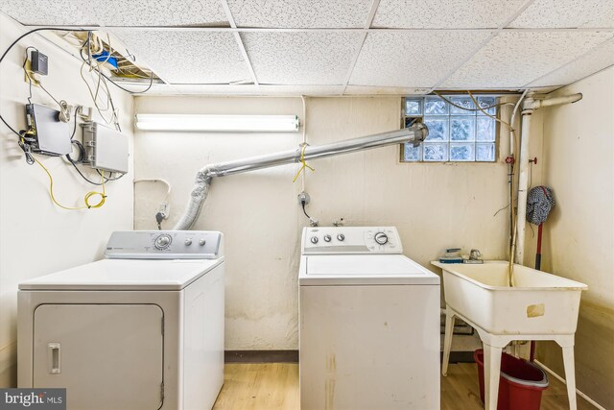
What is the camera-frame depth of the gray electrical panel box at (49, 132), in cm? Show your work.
Edge pixels: (47, 106), (47, 154)
True size parallel to the image plane ≈ 23.5 cm
Size in pixels = 154 - 106 = 48 px
Focal length ≈ 290 px
Depth = focal length * true size / size in pixels = 290 * 23.5 / 48 = 142.0 cm
